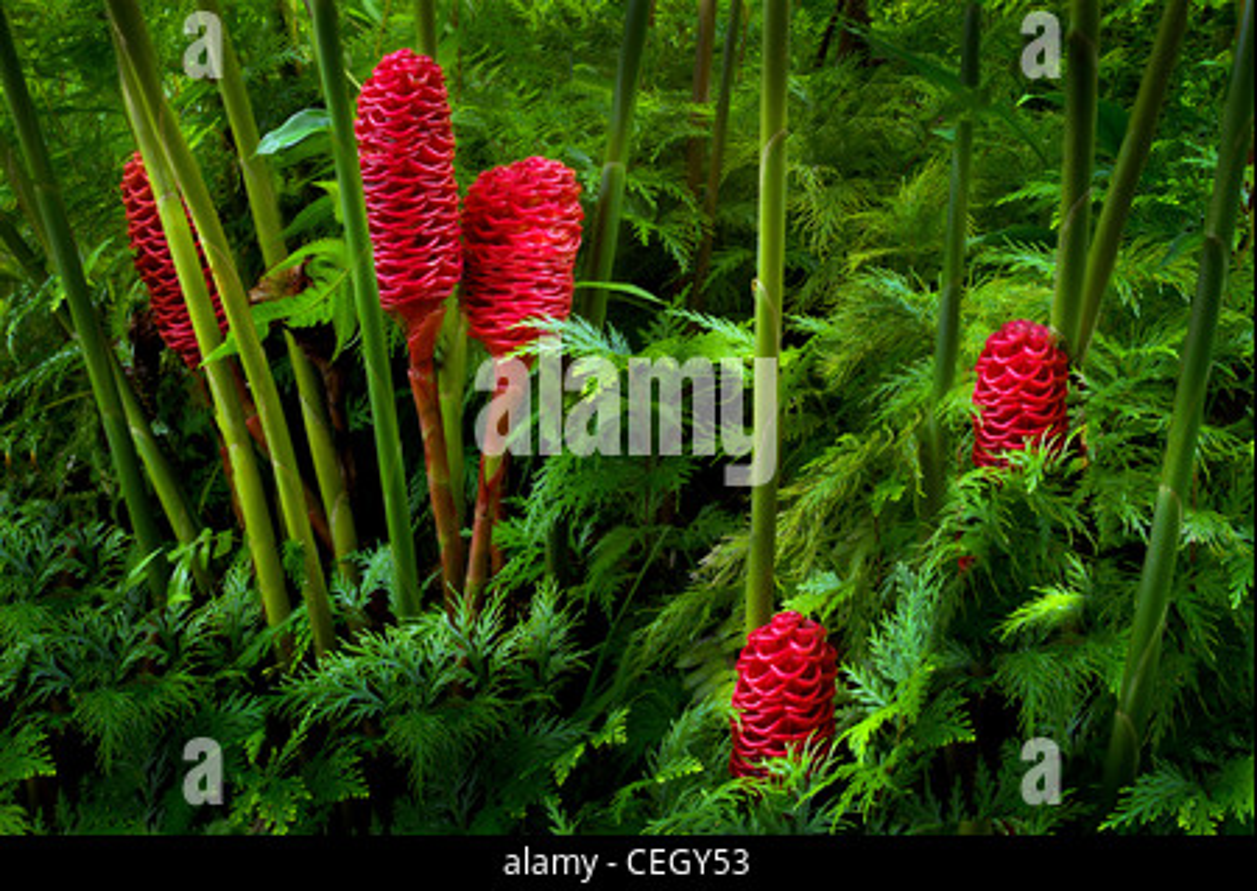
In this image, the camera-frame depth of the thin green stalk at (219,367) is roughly 108.4 centimetres.
